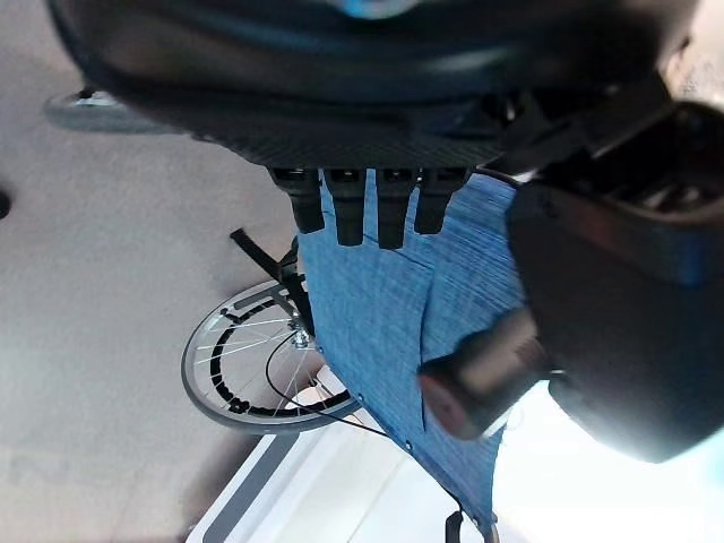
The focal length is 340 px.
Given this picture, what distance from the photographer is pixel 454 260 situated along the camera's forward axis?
11.29 inches

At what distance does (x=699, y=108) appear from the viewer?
0.142 feet

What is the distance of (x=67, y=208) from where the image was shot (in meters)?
0.64

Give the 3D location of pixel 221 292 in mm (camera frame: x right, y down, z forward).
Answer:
(-426, 23, 920)

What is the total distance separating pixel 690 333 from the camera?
0.07 meters

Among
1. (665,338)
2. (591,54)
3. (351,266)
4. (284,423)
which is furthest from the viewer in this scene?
(284,423)

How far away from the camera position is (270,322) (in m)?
1.05

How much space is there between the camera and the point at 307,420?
63.0 cm

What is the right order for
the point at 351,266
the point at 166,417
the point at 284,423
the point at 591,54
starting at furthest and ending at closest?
the point at 166,417, the point at 284,423, the point at 351,266, the point at 591,54

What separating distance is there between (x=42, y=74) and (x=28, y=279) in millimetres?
369

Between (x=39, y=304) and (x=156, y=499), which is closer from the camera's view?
(x=39, y=304)

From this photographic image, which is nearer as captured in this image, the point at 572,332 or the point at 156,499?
the point at 572,332

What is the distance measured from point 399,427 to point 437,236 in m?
0.29

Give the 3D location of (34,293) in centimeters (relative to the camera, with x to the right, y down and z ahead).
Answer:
(-67.0, 1.9, 65.5)

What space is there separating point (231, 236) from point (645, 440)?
0.92 meters

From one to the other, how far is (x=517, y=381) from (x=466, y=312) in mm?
176

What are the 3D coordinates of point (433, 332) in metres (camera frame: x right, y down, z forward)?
(0.053, 0.047, 0.334)

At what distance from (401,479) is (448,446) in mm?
1284

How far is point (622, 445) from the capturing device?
0.10 meters

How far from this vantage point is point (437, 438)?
42.7cm

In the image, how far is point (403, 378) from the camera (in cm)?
40.7

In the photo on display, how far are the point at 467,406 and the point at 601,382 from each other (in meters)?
0.04

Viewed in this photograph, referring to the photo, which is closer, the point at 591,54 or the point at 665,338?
the point at 591,54
